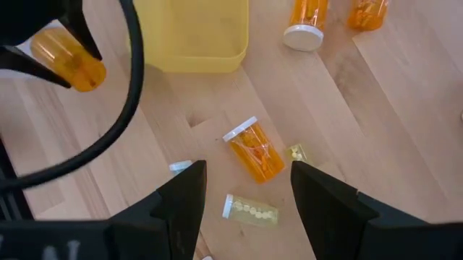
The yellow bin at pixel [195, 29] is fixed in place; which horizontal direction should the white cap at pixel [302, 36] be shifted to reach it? left
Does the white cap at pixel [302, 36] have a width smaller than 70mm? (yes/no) yes
